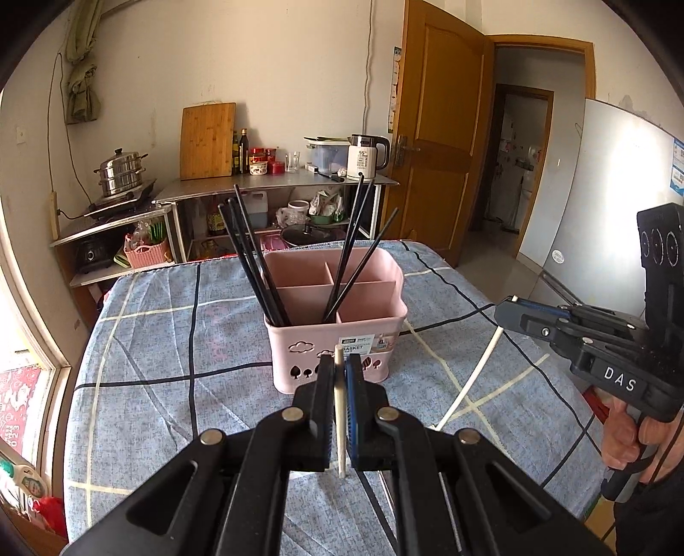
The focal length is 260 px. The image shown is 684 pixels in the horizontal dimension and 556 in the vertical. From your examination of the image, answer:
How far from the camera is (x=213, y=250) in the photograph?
1428 millimetres

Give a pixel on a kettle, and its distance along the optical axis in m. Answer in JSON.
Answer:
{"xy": [368, 156], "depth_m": 1.146}

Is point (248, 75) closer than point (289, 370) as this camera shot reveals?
No

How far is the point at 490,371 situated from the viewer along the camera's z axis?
1.090ft

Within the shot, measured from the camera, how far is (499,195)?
2.971 meters

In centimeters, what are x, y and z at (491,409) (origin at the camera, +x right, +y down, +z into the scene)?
(20.4, 15.3, 28.2)

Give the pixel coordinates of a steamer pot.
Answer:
(122, 171)

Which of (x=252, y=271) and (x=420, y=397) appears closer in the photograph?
(x=252, y=271)

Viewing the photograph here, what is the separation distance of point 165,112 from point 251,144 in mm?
580

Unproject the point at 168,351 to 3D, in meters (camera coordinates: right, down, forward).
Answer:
(-0.245, 0.083, 0.317)

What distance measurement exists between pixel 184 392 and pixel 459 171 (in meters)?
1.857

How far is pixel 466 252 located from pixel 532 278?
0.795 meters

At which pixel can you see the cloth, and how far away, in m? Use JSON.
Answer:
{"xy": [171, 342], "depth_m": 0.332}

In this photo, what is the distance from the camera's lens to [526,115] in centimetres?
204.3

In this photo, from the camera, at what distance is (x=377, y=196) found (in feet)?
4.253

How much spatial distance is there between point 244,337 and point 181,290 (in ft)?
0.643

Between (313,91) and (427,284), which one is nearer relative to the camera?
(427,284)

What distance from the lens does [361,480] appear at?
0.707 feet

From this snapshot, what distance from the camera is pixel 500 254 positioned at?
252.2cm

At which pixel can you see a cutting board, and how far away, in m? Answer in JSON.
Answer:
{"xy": [207, 141], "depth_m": 1.132}

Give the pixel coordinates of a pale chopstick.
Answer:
(341, 428)

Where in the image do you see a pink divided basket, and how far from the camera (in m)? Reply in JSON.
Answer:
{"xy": [299, 342], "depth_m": 0.256}

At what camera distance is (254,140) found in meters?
1.277
